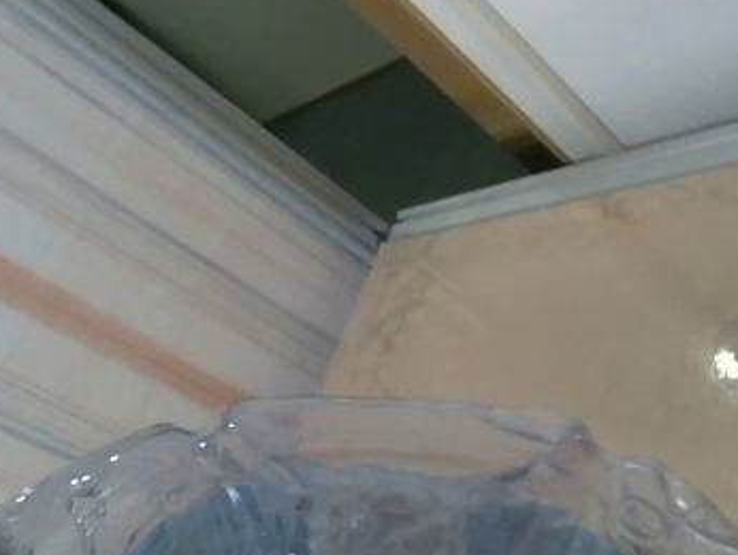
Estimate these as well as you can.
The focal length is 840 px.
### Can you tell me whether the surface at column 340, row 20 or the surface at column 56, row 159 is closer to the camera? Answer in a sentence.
The surface at column 56, row 159 is nearer.

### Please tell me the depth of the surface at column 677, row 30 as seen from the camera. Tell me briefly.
Estimated at 661 millimetres.

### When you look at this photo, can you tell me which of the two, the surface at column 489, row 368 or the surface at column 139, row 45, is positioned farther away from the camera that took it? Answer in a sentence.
I'd go with the surface at column 139, row 45.

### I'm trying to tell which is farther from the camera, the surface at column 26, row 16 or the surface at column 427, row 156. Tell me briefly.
The surface at column 427, row 156.

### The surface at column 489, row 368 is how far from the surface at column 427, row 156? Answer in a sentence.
They're about 2121 millimetres apart.

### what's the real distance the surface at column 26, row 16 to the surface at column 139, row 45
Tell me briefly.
Best guess: 101 millimetres.

